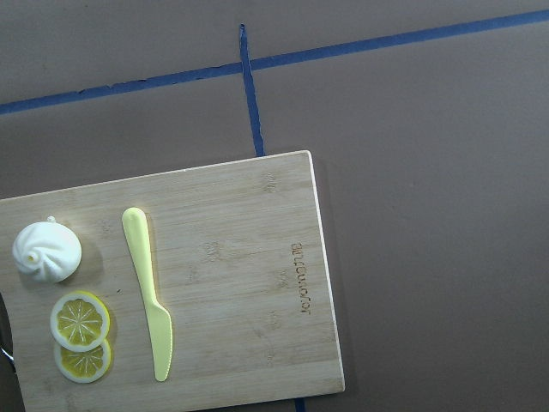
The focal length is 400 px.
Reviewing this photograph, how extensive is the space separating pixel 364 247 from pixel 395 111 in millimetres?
133

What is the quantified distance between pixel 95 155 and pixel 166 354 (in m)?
0.208

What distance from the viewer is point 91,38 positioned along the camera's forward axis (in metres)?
0.383

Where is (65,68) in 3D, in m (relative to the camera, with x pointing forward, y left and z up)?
(0.387, 0.204, 0.136)

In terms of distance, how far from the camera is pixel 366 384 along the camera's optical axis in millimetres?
403

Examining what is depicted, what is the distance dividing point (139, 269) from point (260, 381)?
0.161 metres

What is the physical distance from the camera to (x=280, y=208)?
0.375 metres

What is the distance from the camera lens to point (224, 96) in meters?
0.383

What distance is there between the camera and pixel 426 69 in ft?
1.221

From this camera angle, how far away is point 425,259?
38.9cm

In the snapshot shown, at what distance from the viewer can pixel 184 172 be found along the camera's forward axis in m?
0.376

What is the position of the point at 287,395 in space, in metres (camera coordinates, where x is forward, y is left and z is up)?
(0.393, -0.013, -0.184)

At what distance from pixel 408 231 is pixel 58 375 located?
0.378 metres

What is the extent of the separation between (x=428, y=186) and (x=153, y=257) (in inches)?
10.75

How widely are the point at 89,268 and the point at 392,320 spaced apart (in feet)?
0.990

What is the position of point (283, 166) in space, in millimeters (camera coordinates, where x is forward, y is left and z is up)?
(371, -8, 39)

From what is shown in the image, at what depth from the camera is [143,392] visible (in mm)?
399

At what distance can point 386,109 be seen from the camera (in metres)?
0.377
